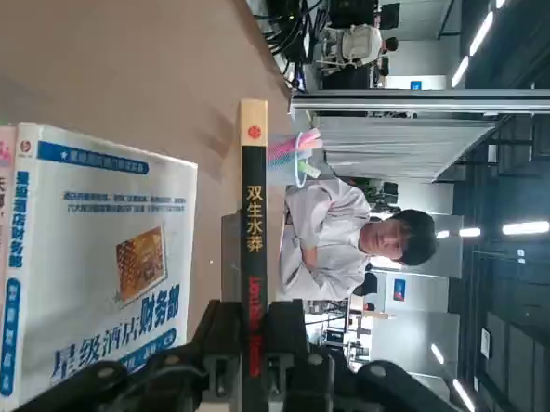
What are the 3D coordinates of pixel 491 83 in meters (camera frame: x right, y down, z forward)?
(3.191, -1.812, 5.194)

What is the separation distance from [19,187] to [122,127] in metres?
0.137

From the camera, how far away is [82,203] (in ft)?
0.685

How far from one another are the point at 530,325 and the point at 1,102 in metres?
6.088

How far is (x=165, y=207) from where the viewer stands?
294 millimetres

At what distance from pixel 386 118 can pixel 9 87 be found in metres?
5.197

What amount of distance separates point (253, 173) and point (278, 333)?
5.8 cm

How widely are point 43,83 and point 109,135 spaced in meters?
0.066

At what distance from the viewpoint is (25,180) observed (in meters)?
0.179

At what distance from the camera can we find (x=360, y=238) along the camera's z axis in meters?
1.363

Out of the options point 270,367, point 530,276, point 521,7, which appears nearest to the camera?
point 270,367

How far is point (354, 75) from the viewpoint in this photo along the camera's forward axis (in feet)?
16.006

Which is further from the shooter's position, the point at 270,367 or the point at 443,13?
the point at 443,13

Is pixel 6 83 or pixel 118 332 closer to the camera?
pixel 6 83

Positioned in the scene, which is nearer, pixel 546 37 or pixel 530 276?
pixel 546 37

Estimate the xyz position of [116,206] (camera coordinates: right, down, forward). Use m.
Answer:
(-0.104, 0.000, 0.237)

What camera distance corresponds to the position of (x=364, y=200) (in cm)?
137.1

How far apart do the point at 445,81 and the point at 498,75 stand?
71.7 centimetres

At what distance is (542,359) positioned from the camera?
427.8 centimetres

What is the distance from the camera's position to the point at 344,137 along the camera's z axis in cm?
549.8

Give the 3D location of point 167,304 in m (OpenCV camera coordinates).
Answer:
(-0.091, 0.084, 0.307)

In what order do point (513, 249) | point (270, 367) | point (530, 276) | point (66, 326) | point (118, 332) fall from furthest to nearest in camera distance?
1. point (513, 249)
2. point (530, 276)
3. point (118, 332)
4. point (66, 326)
5. point (270, 367)

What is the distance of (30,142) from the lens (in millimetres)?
179
